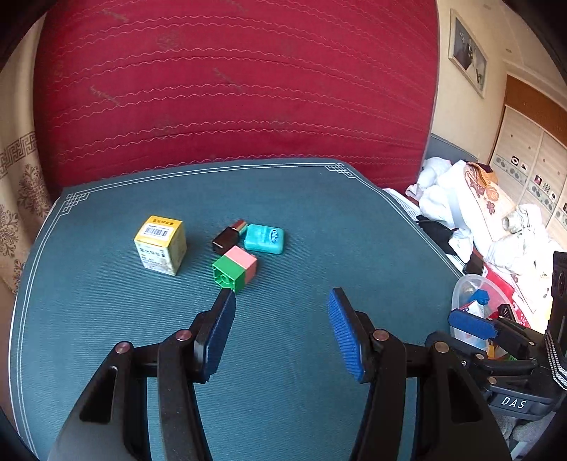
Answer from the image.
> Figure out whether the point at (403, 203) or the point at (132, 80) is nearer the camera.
The point at (132, 80).
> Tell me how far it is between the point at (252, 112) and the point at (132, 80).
32.5 cm.
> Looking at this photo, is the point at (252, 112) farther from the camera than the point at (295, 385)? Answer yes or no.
Yes.
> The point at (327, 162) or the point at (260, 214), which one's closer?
The point at (260, 214).
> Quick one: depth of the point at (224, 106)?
46.1 cm.
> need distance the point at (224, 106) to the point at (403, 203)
70.0 cm.
